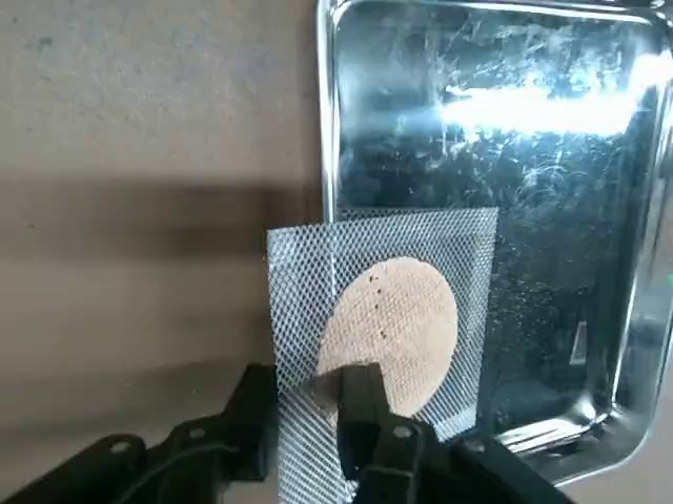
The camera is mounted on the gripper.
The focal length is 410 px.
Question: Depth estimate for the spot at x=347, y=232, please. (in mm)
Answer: 146mm.

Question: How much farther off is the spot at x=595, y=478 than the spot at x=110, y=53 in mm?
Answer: 146mm.

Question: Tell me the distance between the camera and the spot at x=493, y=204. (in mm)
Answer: 199mm.

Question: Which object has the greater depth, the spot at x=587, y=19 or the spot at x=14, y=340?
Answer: The spot at x=587, y=19.

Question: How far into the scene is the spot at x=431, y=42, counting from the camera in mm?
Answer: 169mm.

